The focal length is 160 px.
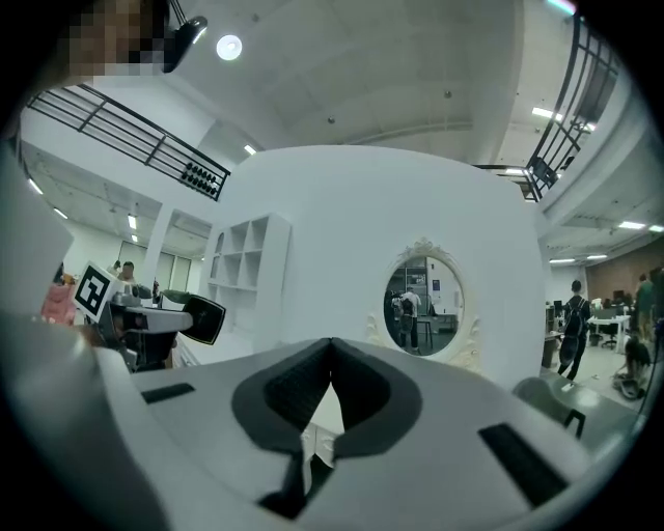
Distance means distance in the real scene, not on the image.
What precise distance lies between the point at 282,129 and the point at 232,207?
365.7 centimetres

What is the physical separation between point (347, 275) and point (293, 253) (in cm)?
55.6

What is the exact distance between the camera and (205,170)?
2.628 metres

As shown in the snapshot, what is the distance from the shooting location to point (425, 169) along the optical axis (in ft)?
3.166

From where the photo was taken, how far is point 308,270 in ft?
4.010

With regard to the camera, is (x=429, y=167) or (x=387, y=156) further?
(x=387, y=156)

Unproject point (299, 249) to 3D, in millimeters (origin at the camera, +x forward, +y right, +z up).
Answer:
(1321, -279, 120)

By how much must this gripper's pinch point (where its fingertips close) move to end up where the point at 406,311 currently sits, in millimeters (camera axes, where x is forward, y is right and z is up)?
(725, 434, -225)

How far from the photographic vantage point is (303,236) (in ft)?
4.373

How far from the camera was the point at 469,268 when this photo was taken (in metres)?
0.709

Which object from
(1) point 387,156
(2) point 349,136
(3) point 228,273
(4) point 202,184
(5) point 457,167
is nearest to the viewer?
(5) point 457,167

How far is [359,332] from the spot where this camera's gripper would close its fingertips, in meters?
0.912

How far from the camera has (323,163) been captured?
1.474 m

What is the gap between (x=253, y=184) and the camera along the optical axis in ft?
6.844

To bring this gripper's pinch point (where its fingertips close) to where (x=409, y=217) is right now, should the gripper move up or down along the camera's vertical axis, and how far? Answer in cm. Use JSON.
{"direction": "up", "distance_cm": 35.5}

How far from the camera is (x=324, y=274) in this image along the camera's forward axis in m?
1.142

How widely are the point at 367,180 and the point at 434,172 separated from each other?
0.512 m

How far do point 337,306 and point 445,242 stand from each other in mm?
789

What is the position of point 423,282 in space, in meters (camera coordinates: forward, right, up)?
(0.827, 0.531, -0.111)

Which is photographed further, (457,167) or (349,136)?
(349,136)

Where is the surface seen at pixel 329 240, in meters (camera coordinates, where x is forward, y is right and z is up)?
(1.192, -0.020, 0.179)

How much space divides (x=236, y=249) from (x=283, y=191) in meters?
0.837

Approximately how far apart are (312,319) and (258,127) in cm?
506.9

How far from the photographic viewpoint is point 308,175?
152.2 cm

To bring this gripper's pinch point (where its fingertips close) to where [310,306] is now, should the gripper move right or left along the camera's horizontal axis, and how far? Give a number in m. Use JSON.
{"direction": "left", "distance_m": 0.150}

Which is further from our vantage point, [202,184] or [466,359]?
[202,184]

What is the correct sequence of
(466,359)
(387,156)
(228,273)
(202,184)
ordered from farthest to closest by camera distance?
(202,184) → (228,273) → (387,156) → (466,359)
